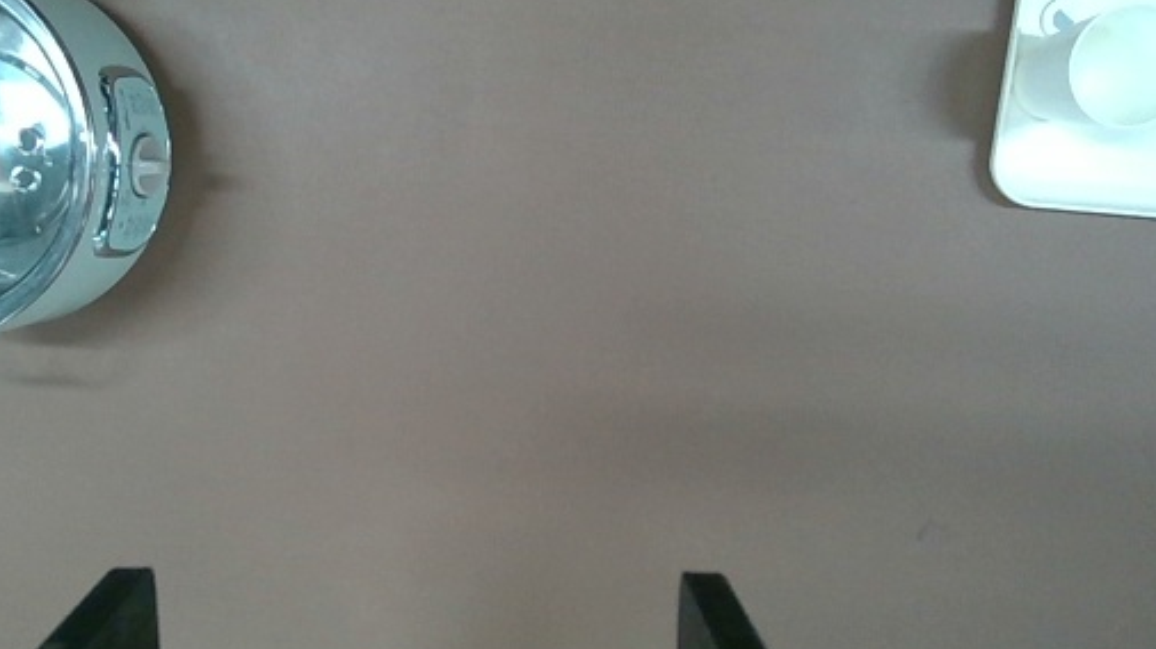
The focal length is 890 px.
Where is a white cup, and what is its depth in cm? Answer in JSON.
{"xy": [1122, 69], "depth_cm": 53.9}
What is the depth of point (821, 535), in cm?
67.6
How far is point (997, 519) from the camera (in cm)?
67.0
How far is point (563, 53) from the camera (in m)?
0.634
